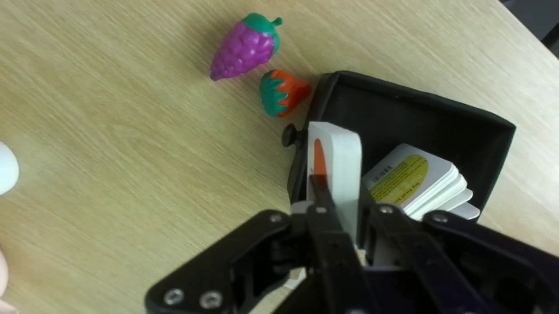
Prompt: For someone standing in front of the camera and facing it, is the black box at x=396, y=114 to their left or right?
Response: left

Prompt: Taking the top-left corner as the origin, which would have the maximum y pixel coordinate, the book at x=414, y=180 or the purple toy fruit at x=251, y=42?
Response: the book

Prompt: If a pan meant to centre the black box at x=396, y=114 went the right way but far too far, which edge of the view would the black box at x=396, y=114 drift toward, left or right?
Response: left

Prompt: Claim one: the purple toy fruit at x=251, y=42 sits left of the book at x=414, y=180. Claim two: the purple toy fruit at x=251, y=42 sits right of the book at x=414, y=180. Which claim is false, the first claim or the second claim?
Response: the second claim

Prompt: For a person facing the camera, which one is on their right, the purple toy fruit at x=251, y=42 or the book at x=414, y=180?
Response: the purple toy fruit

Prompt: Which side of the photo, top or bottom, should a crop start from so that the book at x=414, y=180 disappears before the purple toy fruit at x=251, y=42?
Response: bottom

